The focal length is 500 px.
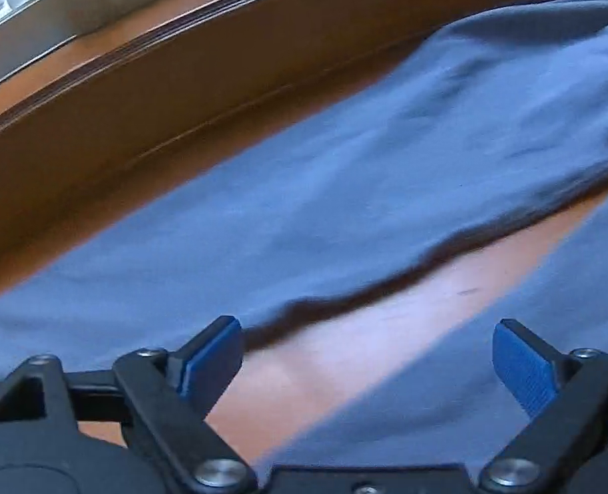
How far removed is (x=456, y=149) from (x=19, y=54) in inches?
14.46

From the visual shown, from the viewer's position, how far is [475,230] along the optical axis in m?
0.230

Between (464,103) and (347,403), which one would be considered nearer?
(347,403)

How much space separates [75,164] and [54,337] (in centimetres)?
13.2

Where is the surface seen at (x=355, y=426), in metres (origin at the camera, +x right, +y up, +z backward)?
(0.019, -0.072, -0.187)

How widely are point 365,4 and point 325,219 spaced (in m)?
0.181

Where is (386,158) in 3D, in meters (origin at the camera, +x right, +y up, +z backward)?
(0.046, 0.050, -0.271)

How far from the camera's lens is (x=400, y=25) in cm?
34.9

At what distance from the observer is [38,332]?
260 millimetres

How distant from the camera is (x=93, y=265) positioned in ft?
0.939

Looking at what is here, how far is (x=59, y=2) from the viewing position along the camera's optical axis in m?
0.342

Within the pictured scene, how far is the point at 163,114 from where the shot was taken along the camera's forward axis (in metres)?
0.325

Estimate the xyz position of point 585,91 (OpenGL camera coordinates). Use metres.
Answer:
(0.177, 0.097, -0.265)

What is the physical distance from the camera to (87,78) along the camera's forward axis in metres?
0.290

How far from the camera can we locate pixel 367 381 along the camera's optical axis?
0.199m

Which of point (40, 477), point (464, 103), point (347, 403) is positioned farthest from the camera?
point (464, 103)

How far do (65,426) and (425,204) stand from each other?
0.208 m

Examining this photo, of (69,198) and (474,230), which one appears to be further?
(69,198)

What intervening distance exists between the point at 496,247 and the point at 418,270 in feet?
0.131

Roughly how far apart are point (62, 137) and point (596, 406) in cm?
33.8

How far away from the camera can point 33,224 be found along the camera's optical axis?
0.337 metres

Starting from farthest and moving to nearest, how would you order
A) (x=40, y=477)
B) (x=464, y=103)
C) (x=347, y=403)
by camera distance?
1. (x=464, y=103)
2. (x=347, y=403)
3. (x=40, y=477)
